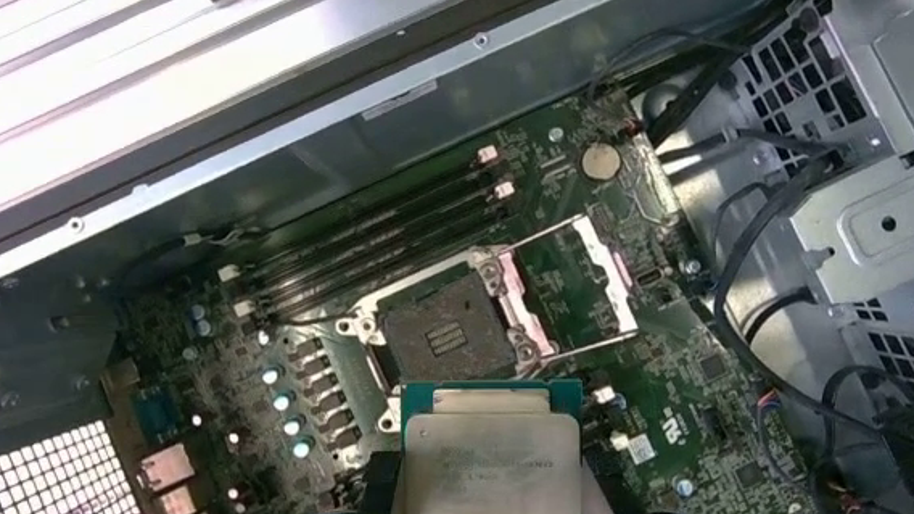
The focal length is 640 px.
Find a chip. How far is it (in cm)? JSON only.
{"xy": [446, 334], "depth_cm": 33.6}
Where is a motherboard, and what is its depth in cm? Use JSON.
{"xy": [531, 253], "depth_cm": 34.1}
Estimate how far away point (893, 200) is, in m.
0.258
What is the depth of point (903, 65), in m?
0.262
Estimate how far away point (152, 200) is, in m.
0.197
